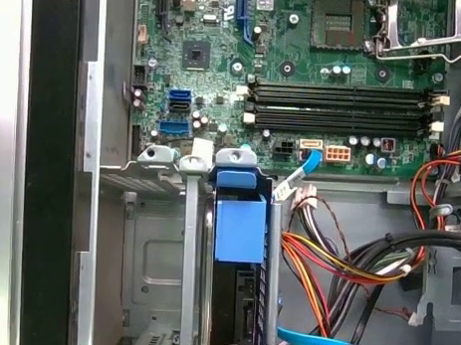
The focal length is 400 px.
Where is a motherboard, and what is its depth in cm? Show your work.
Location: (266, 66)
Endpoints: (133, 71), (443, 81)
Size in pixels = √((443 − 133)² + (81 − 71)²) = 310 px
Real size ≈ 24.1 cm
Distance from the camera = focal length × real size ÷ size in pixels = 400 × 24.1 ÷ 310 = 31.1 cm
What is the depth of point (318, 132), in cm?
30.5
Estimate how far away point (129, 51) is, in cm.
29.8
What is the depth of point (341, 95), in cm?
30.2
